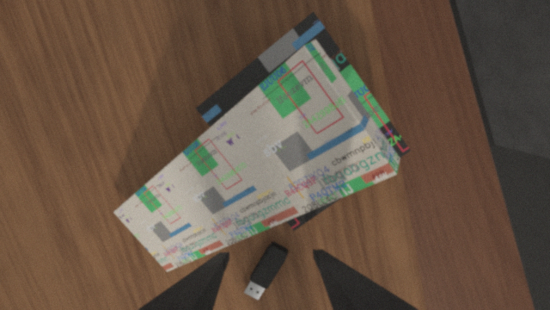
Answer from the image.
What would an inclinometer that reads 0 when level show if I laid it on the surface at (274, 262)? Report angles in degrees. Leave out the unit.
0
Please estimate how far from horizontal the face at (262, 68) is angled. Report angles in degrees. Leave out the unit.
0
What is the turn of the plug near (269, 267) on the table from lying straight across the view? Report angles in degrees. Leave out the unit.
61
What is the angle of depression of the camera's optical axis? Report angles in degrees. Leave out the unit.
78
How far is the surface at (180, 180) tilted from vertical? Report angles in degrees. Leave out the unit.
62
